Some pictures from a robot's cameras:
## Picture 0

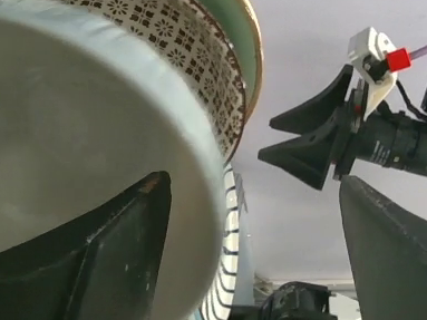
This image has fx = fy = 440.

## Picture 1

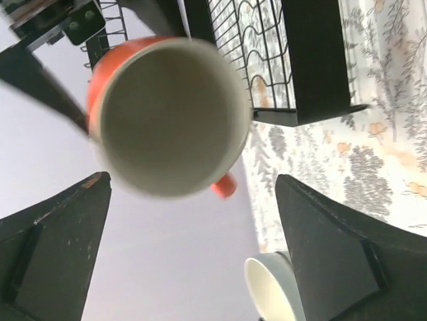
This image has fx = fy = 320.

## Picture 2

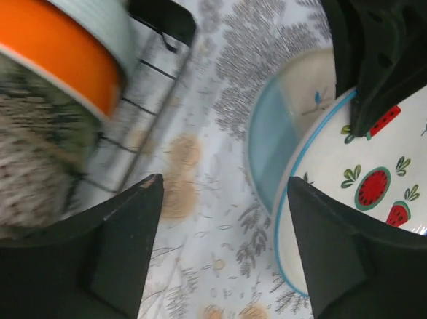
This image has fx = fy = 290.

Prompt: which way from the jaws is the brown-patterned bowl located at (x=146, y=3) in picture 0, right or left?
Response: left

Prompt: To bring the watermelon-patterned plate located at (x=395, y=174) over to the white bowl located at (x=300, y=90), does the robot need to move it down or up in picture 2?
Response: up

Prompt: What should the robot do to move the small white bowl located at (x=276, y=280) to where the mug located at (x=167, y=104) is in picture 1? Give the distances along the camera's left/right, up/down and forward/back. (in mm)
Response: 117 to the left; 194 up; 195 back

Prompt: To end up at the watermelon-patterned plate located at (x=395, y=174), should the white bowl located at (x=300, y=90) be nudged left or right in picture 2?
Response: right

